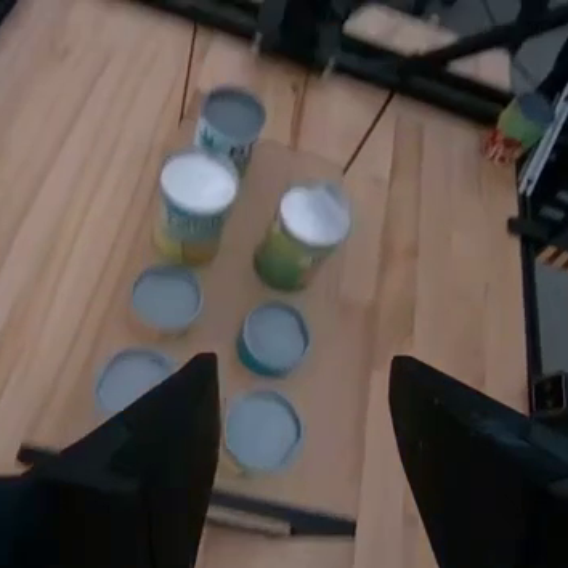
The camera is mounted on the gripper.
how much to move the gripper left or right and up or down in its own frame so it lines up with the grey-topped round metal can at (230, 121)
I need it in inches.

left by 1.9 inches / up by 1.6 inches

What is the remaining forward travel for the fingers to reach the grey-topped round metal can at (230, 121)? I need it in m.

0.426 metres

